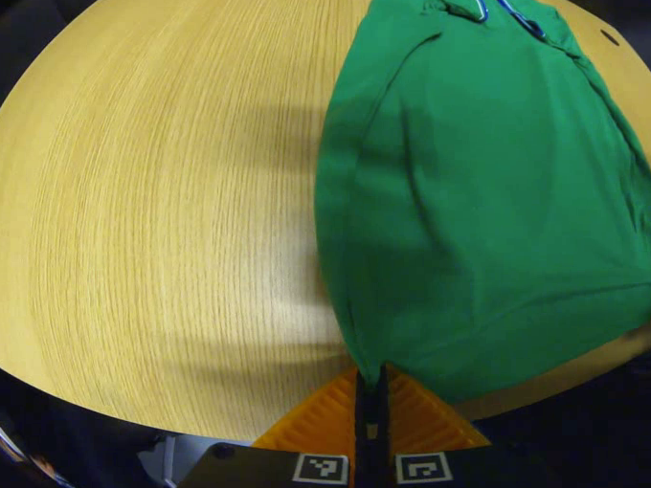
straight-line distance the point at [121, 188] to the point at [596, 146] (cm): 39.6
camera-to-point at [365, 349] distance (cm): 16.5
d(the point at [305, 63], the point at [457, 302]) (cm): 22.2
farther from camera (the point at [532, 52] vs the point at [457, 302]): point at [532, 52]
